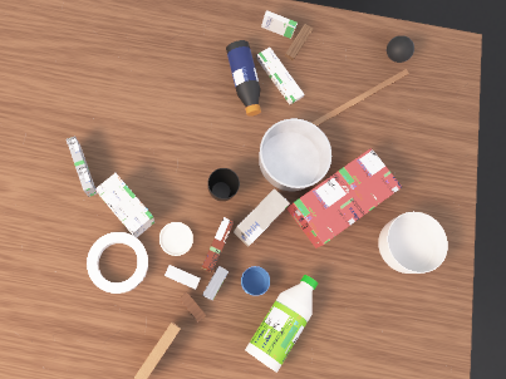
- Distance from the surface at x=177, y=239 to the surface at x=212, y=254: 3.7 in
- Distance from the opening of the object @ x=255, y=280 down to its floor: 1.4 in
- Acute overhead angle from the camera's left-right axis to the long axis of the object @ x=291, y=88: 56 degrees
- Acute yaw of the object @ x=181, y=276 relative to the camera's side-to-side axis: 22 degrees
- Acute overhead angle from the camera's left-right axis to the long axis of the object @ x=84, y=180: 67 degrees
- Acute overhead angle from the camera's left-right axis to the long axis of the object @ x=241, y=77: 77 degrees
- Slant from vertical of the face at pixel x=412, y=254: 90 degrees
